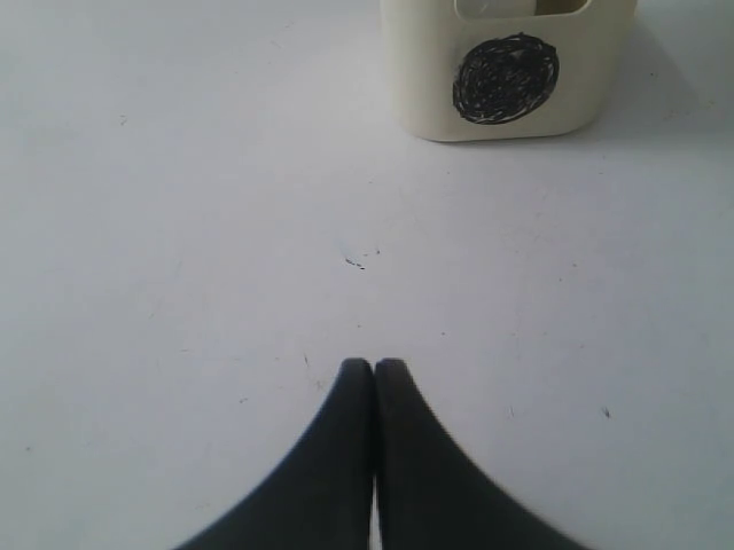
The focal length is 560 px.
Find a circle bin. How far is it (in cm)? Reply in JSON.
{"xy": [424, 69], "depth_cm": 35.6}
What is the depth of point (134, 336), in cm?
29.0
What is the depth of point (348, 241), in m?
0.336
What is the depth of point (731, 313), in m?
0.282
